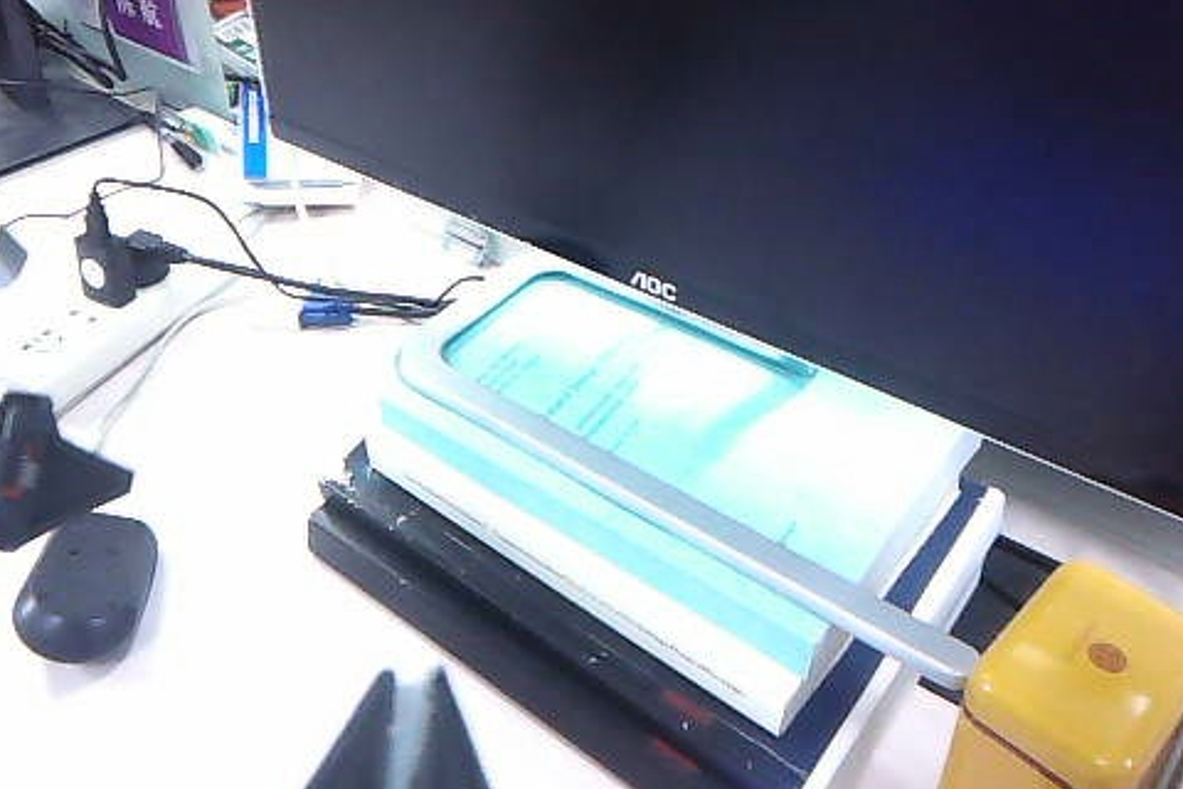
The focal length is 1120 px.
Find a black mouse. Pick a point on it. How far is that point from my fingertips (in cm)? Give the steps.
Where the fingertips would meet: at (409, 689), depth ≈ 9.6 cm
Black mouse: at (87, 590), depth ≈ 57.5 cm
Forward = object depth - fingertip depth = 57.5 - 9.6 = 47.9 cm
Right of the fingertips ≈ -20.9 cm
Down from the fingertips ≈ 13.5 cm
Straight-line distance = √(forward² + right² + down²) = √(47.9² + (-20.9)² + 13.5²) = 54.0 cm
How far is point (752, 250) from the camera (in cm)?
45.2
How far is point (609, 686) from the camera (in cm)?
50.6
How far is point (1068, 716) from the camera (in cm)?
38.4
